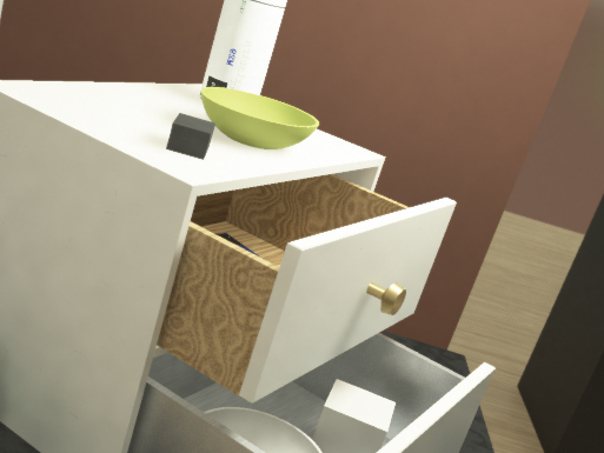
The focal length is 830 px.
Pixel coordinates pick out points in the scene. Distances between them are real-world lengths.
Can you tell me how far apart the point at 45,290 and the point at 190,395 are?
22.7 centimetres

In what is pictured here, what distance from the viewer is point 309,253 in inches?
22.52

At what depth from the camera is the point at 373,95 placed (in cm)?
121.5

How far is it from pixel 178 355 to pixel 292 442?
0.201 meters

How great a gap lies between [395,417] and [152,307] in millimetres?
360

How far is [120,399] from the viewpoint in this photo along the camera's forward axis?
0.643m

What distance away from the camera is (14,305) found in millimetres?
690

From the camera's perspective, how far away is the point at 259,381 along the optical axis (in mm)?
592

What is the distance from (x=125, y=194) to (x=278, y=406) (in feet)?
1.150

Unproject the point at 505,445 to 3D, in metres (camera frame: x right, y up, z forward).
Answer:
(0.590, -0.637, 2.477)

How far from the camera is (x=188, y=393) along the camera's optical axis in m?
0.833

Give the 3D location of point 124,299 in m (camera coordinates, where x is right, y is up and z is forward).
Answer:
(-0.135, -0.056, 0.627)

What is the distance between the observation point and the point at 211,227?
0.914 m

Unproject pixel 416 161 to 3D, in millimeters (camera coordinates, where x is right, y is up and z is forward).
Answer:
(166, 95, 1241)

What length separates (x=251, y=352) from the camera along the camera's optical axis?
593 millimetres

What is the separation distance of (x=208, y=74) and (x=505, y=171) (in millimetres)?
561

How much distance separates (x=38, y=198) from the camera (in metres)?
0.659
